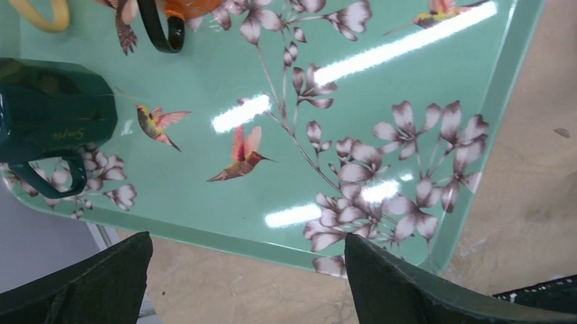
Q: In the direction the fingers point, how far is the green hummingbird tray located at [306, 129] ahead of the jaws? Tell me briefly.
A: Approx. 15.6 cm.
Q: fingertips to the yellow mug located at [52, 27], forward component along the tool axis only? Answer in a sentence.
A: It's 19.7 cm.
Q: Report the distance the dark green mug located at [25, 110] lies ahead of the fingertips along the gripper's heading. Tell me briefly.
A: 10.4 cm.
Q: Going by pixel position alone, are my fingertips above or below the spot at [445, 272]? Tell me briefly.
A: In the image, the fingertips are above the spot at [445, 272].
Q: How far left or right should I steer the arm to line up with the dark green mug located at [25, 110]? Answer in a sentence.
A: That's 15.4 cm left.
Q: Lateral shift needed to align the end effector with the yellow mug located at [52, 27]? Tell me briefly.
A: Roughly 16.8 cm left.
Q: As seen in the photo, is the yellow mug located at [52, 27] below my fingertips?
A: No.
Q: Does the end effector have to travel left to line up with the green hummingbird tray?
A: No.
